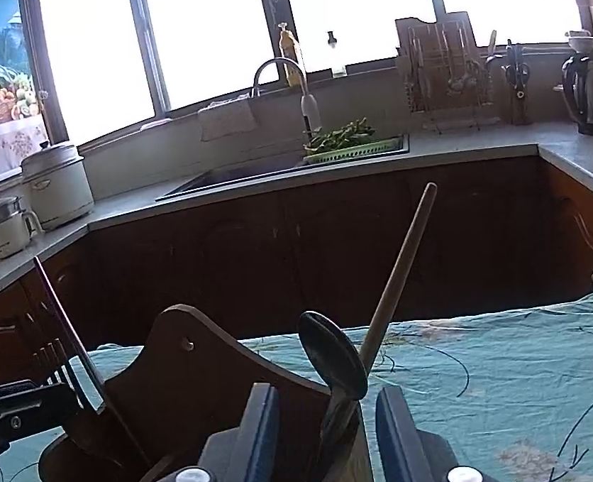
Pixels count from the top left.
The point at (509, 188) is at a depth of 98 centimetres.
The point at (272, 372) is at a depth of 16 centimetres.
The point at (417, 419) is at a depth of 30 centimetres.
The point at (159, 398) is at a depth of 18 centimetres.
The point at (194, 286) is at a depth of 128 centimetres.
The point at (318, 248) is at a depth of 116 centimetres.
